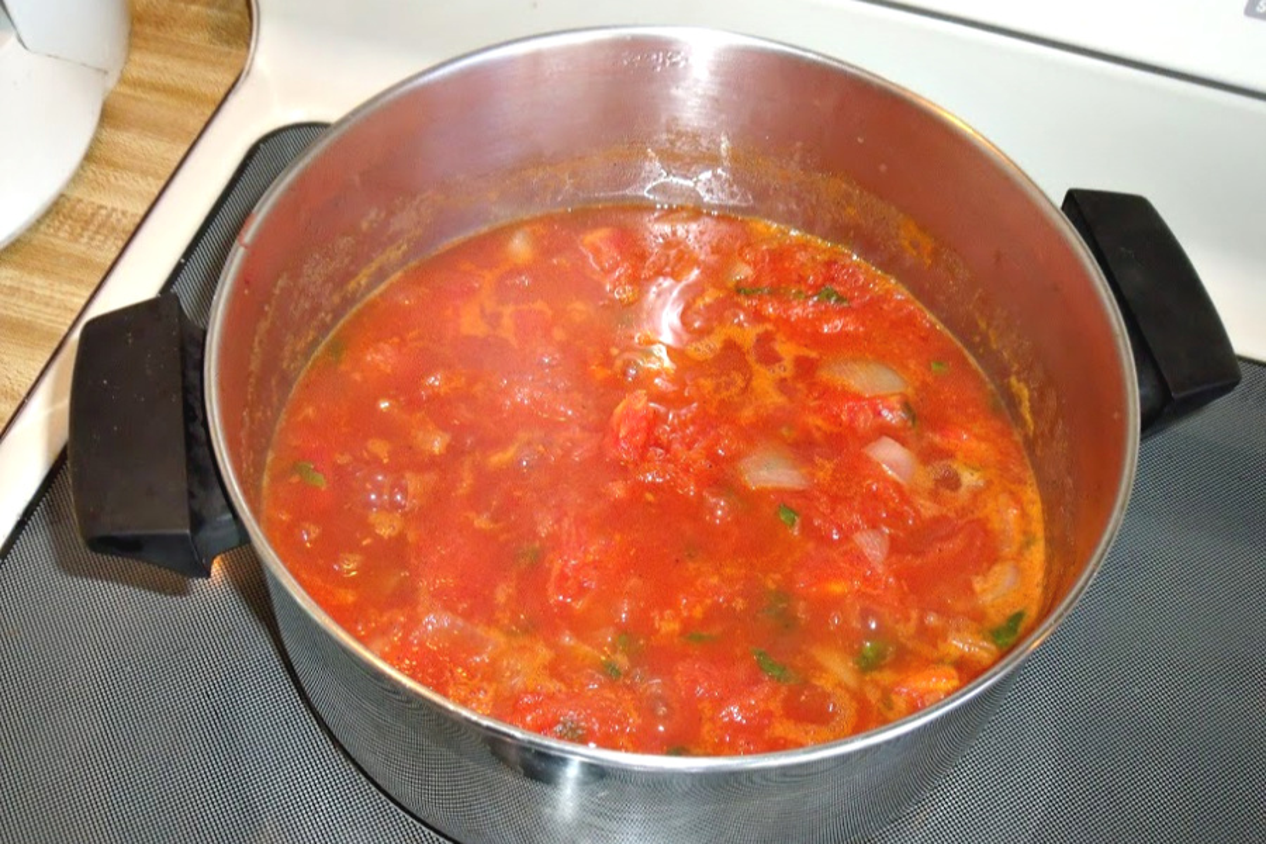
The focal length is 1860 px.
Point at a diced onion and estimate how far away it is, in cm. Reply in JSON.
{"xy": [862, 376], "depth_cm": 56.8}
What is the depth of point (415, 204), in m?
0.572
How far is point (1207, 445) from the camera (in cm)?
57.3
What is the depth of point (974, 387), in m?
0.579
